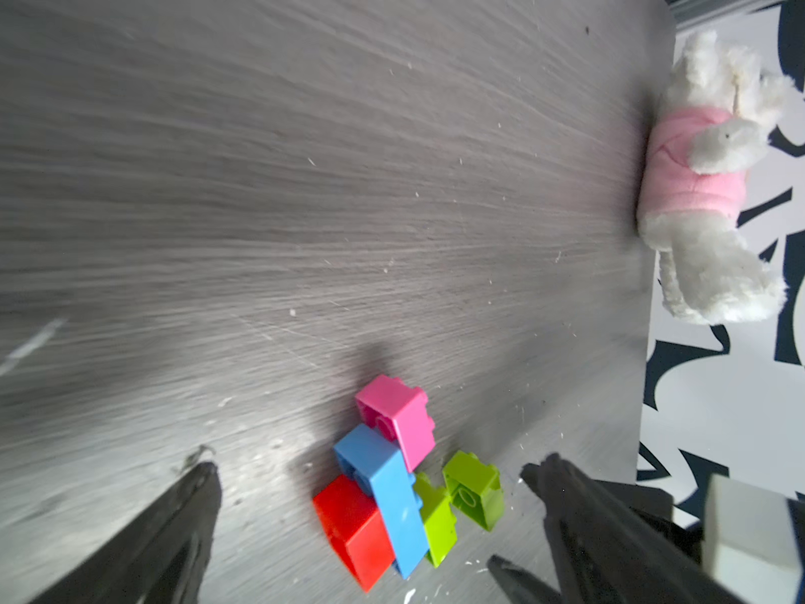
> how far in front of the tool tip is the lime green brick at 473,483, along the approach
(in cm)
7.3 centimeters
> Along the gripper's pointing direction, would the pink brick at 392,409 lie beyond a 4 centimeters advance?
yes
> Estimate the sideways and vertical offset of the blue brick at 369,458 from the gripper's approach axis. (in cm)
left: 0.2 centimeters, down: 4.5 centimeters
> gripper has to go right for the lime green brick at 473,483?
yes
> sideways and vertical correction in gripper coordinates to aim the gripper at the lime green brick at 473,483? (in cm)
right: 6.1 centimeters, down: 10.3 centimeters
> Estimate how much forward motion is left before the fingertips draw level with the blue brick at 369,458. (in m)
0.044 meters
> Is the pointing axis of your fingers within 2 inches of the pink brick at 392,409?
yes
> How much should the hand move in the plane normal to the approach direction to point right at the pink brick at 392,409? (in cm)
right: 0.9 centimeters, down: 2.8 centimeters
